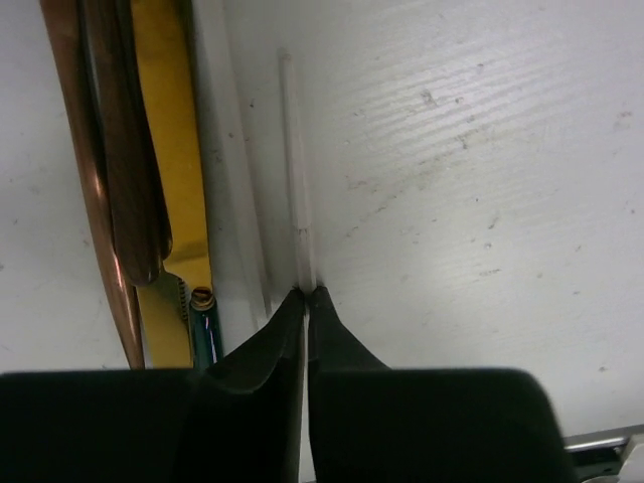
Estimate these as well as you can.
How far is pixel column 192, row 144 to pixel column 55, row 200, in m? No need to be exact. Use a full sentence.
The segment joining pixel column 192, row 144 and pixel column 55, row 200 has a length of 0.05 meters.
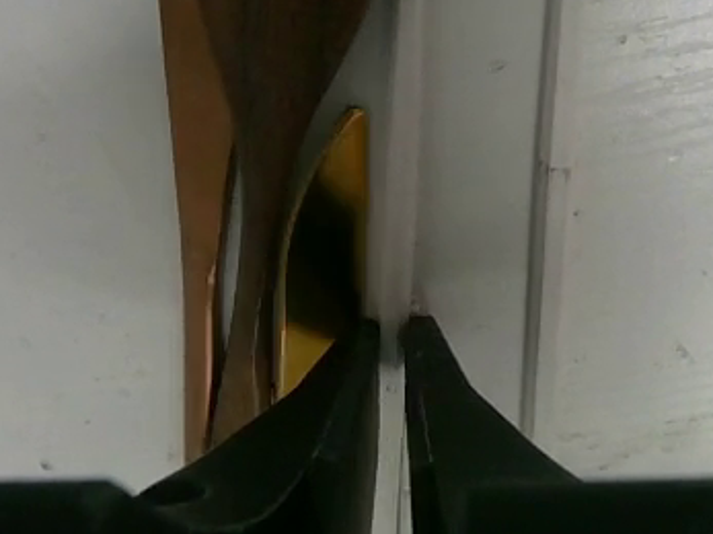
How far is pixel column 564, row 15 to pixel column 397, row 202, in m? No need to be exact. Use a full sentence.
The segment joining pixel column 564, row 15 and pixel column 397, row 202 has a length of 0.04 meters.
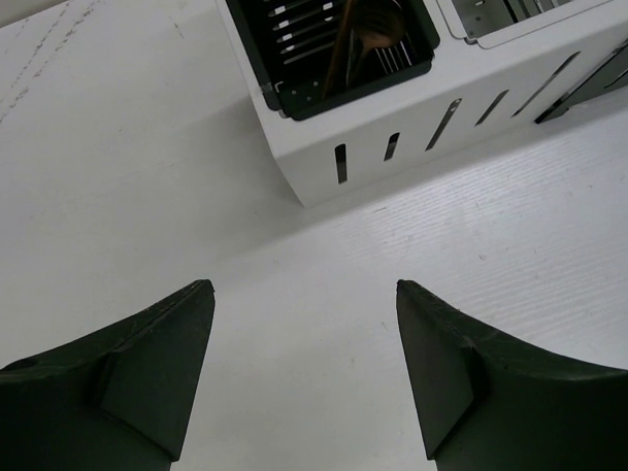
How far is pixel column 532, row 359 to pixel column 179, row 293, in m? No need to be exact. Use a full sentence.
The segment joining pixel column 532, row 359 and pixel column 179, row 293 has a length of 0.10 meters.
